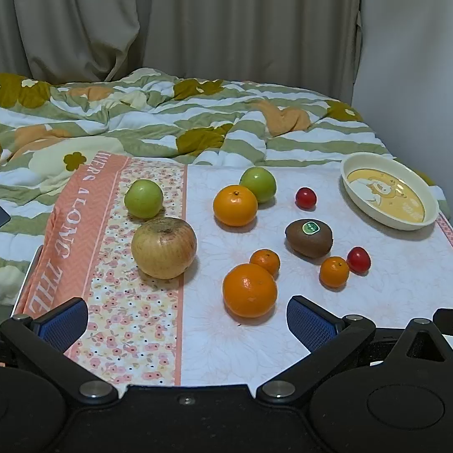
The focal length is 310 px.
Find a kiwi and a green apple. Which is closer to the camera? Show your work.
Kiwi: at (308, 237), depth ≈ 36.2 cm
Green apple: at (144, 197), depth ≈ 40.8 cm
Compare the depths: 36.2 < 40.8
Closer to the camera: kiwi
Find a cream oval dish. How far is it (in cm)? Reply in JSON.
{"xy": [387, 190], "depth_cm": 48.6}
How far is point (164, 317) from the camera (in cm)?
32.7
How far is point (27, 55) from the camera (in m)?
1.179
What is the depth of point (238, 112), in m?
1.043
